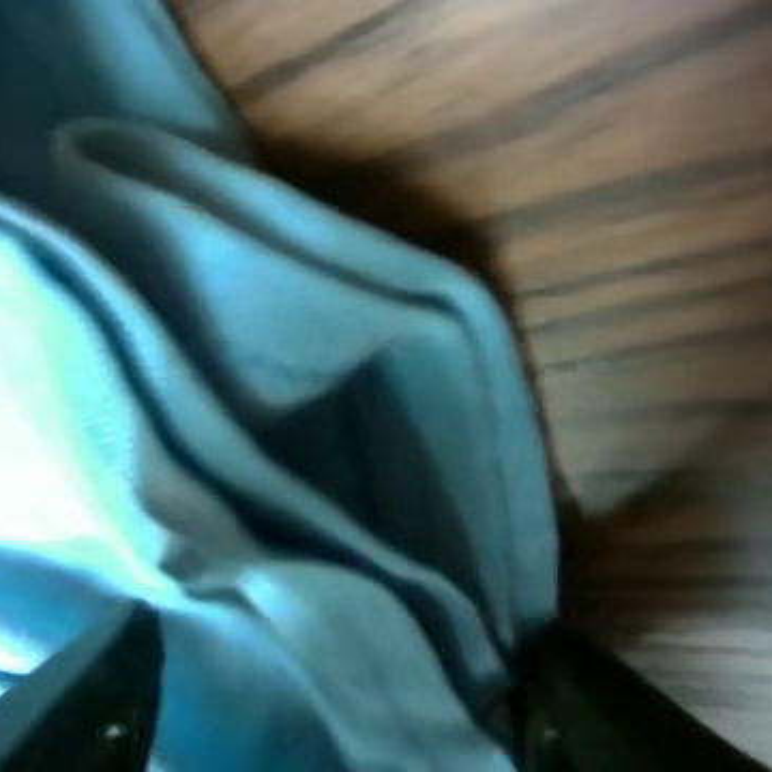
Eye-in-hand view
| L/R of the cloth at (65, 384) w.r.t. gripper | Left |
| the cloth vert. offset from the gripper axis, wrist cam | 1.5in up |
